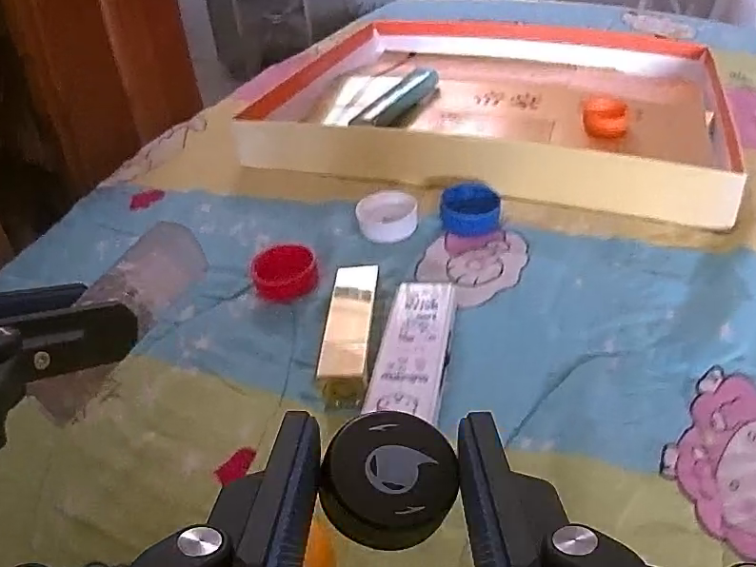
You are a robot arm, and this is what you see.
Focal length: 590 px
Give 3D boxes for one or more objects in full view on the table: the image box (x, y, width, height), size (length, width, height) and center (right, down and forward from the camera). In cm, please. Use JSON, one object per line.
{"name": "gold box", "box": [315, 265, 64, 141], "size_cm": [5.8, 1.7, 1.5], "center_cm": [-1.0, 2.0, 22.7]}

